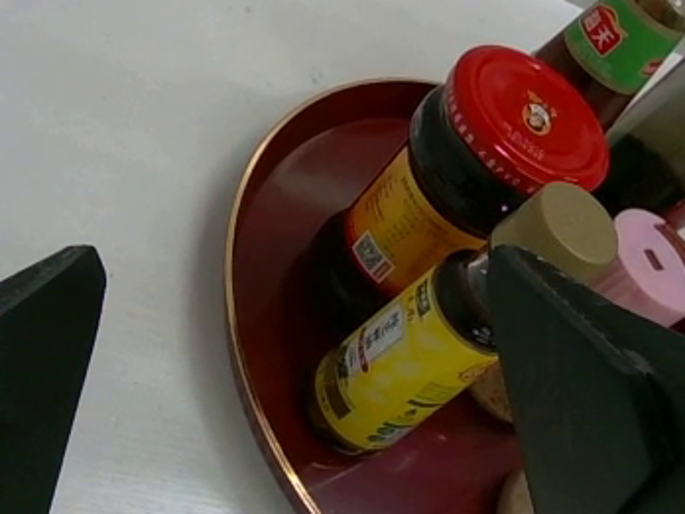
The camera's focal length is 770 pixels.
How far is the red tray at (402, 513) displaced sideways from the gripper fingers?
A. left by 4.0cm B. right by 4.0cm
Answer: B
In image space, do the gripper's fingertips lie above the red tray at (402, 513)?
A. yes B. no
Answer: A
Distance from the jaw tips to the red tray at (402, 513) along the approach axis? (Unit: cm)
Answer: 1.0cm
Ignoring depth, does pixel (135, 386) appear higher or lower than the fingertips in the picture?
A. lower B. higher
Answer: A
